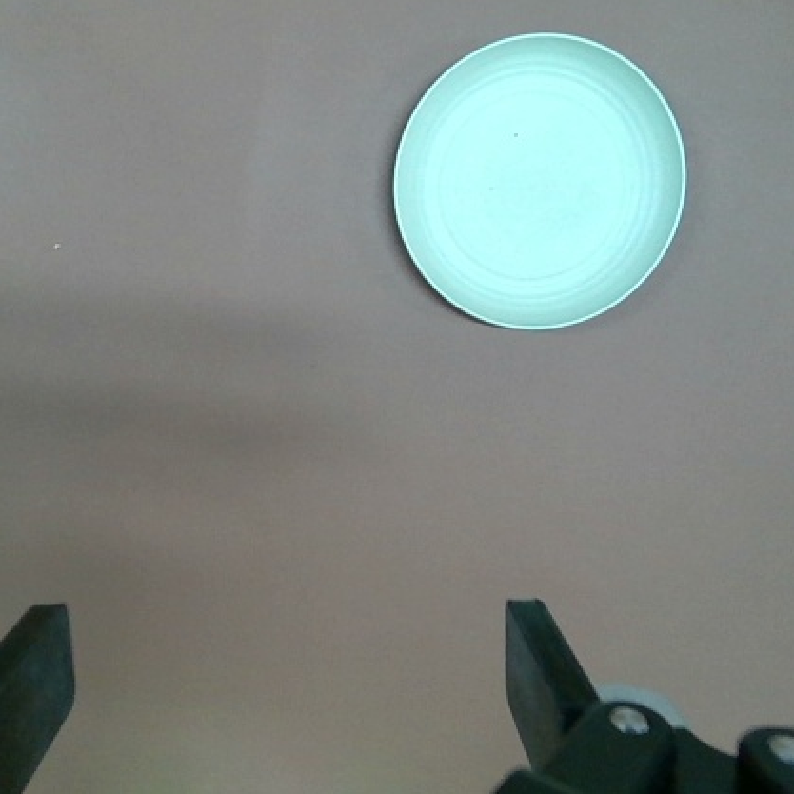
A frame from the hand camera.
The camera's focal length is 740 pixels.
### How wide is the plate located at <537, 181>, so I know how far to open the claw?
My estimate is 222 mm.

